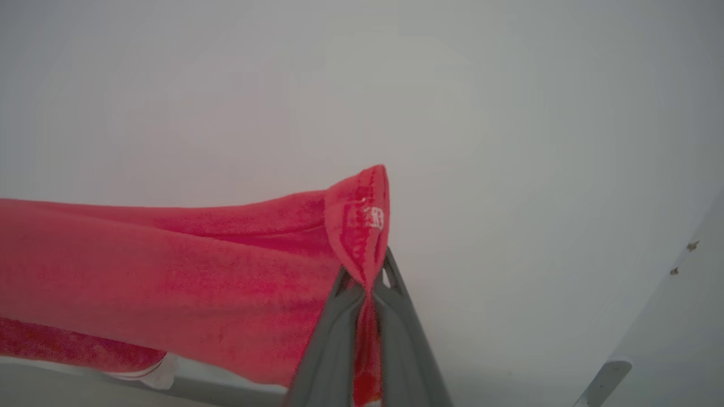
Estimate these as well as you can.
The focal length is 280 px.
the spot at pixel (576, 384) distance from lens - 12.7 inches
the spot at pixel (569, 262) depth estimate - 9.4 inches
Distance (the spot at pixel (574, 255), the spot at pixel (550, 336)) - 3.9 inches
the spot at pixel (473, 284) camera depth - 10.6 inches
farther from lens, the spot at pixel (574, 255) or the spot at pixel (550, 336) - the spot at pixel (550, 336)
